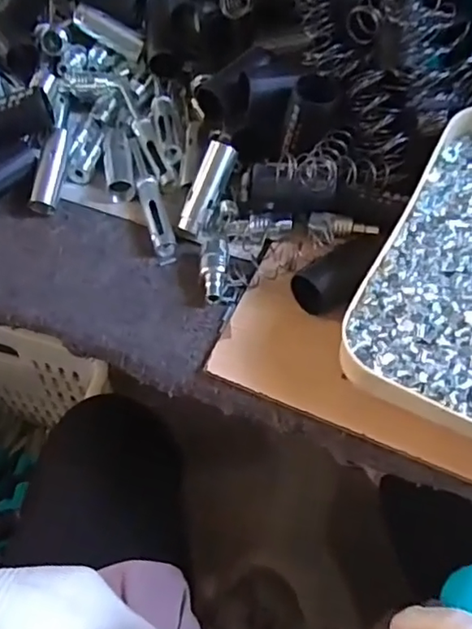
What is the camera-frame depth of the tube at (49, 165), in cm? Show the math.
Edge pixels: (59, 127), (41, 214)
Actual span parallel to the image plane ≈ 7.4 cm
Span in the image = √((59 − 41)² + (214 − 127)²) = 89 px
Focal length ≈ 570 px
Distance from the camera = focal length × actual span / span in the image = 570 × 7.4 / 89 = 47.4 cm
